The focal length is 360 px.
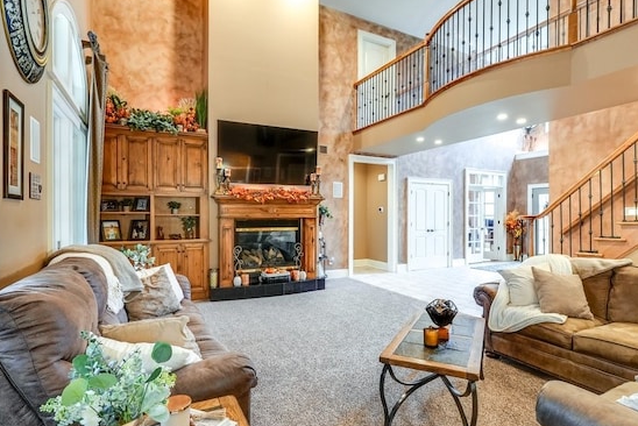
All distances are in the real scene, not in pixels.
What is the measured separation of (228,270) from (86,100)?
112 inches

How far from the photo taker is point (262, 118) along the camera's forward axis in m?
6.08

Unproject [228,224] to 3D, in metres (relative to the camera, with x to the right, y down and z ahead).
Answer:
(-1.38, 0.18, 5.62)

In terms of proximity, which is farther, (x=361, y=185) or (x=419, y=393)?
(x=361, y=185)

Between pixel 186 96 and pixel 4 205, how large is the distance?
14.9 feet

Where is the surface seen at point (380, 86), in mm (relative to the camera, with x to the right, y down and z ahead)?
(1255, -2551, 7322)

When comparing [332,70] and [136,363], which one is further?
[332,70]

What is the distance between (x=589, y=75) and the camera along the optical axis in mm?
3519

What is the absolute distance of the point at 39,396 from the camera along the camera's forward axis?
1248mm

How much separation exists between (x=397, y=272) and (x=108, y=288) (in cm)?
625

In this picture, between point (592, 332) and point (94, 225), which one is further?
point (94, 225)

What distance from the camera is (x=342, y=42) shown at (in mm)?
7569

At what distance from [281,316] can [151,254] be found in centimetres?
213

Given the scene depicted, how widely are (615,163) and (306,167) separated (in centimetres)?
462

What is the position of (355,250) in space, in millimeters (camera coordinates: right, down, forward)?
(912, 933, 8694)

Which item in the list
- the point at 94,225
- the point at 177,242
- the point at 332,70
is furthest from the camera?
the point at 332,70

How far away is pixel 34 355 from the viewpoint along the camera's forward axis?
1.26 meters

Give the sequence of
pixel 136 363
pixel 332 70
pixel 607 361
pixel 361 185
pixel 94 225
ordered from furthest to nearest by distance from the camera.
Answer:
pixel 361 185 → pixel 332 70 → pixel 94 225 → pixel 607 361 → pixel 136 363

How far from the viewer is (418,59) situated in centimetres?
781

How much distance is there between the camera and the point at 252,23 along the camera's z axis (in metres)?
6.05

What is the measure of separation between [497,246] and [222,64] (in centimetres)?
814

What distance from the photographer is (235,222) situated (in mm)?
5790

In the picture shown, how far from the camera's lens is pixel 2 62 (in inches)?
82.0
